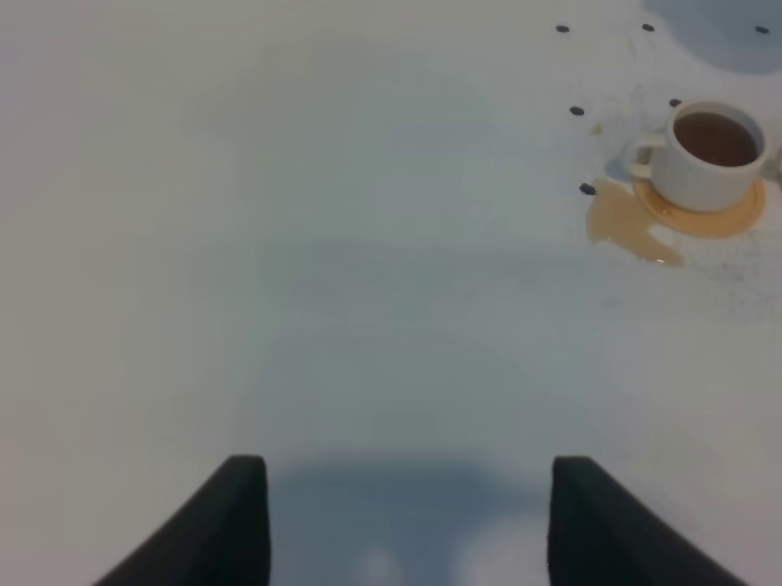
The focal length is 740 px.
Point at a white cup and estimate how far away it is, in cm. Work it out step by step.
Position in the image: (699, 186)
Opposite edges: (666, 198), (730, 105)
Apparent span = sqrt((730 - 666)^2 + (198 - 105)^2) = 113 px
Physical span: about 5.9 cm
Depth = focal length * physical span / apparent span = 740 * 5.9 / 113 = 38.6 cm
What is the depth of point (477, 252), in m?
0.38
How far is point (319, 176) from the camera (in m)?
0.41
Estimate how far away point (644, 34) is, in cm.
48.3
